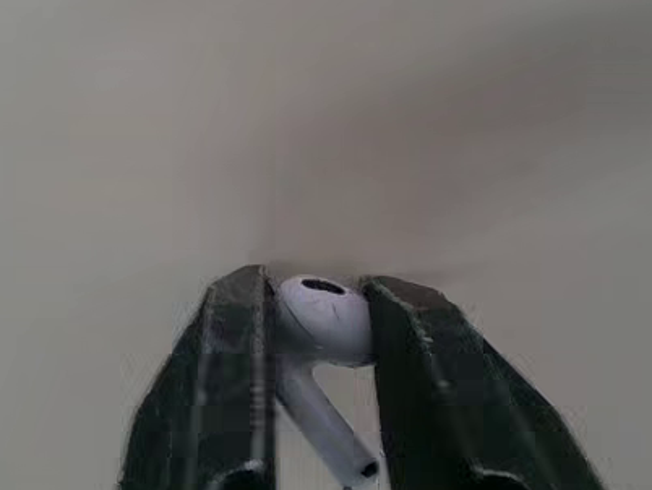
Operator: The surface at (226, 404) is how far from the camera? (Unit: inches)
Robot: 2.6
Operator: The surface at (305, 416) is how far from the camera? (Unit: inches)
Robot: 3.6
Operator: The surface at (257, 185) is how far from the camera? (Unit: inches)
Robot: 4.0
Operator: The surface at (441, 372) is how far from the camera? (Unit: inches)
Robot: 2.8
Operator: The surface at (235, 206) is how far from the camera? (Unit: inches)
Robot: 4.1
